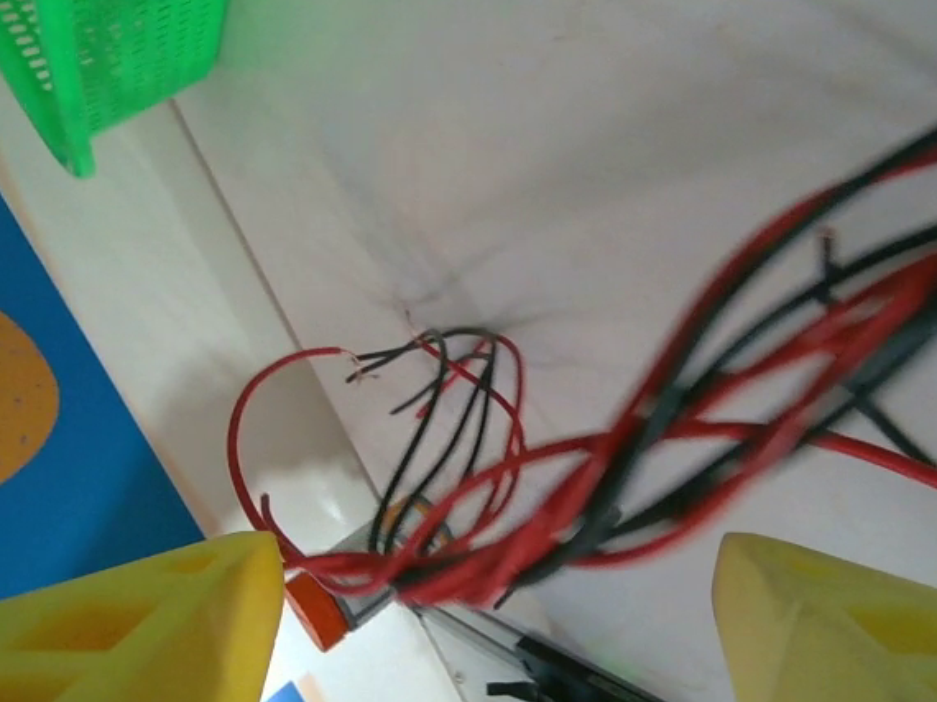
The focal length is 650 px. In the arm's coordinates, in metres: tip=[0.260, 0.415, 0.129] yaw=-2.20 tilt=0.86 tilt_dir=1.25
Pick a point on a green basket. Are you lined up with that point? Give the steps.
Green basket: at (96, 28)
Where the gripper would land, going straight down: (634, 454)
Gap right in the image ≈ -0.271 m
Gap up in the image ≈ 0.015 m
Image right, in the arm's axes = (cos(yaw), sin(yaw)) = (cos(-2.20), sin(-2.20)) = (-0.589, -0.808)
Image up, in the arm's axes = (-sin(yaw), cos(yaw)) = (0.808, -0.589)
Move = gap right × image right + gap up × image up = -0.271 × (-0.589, -0.808) + 0.015 × (0.808, -0.589) = (0.172, 0.210) m
New position = tip + move = (0.260, 0.415) + (0.172, 0.210) = (0.432, 0.625) m
Length of the move = √(0.172² + 0.210²) = 0.271 m
Lined up (within 0.02 m)? 0.271 ≥ 0.02, so no
